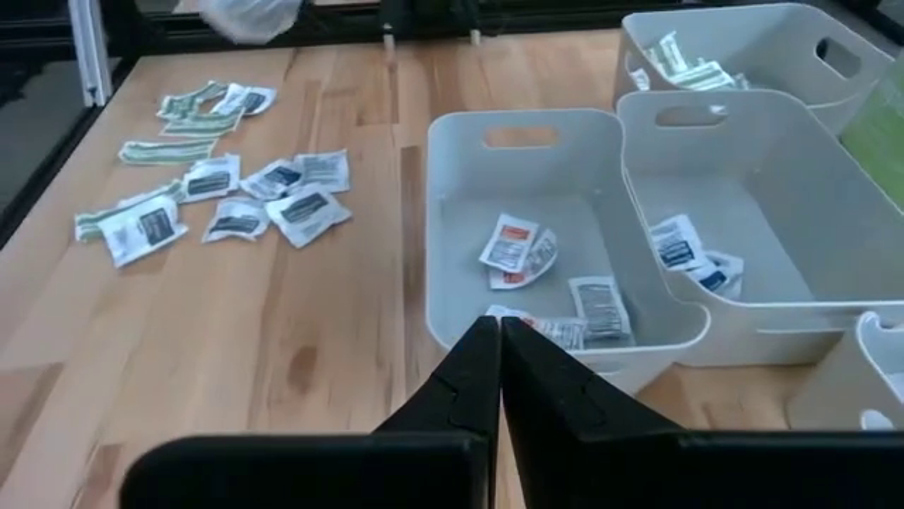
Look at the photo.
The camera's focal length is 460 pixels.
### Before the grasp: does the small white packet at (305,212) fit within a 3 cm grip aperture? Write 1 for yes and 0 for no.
0

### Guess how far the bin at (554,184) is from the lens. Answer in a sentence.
The bin at (554,184) lies at roughly 37.5 cm from the camera.

